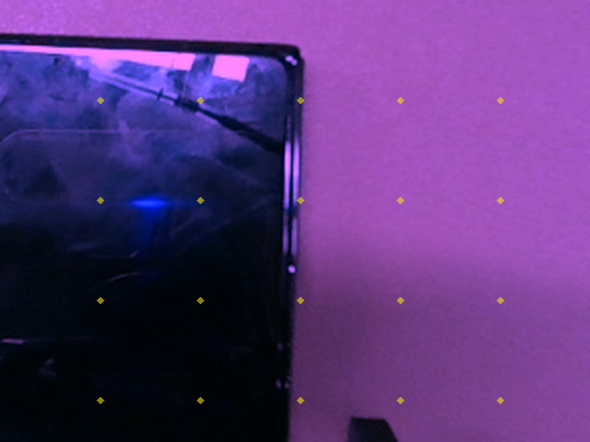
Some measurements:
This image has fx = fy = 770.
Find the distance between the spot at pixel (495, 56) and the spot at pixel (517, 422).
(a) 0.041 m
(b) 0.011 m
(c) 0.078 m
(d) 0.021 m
c
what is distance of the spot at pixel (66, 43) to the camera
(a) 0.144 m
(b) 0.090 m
a
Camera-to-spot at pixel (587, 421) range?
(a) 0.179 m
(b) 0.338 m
a
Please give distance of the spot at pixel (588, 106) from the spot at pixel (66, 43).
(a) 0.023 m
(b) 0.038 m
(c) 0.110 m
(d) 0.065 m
c
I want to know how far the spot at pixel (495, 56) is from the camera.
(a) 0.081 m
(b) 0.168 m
b
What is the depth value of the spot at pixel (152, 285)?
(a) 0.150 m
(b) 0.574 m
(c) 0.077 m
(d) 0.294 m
a
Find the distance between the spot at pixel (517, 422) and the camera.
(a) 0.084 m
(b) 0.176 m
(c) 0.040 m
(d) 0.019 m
b
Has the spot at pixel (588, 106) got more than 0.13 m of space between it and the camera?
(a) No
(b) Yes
b
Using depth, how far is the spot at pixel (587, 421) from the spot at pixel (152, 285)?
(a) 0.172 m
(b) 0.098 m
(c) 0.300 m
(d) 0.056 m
b
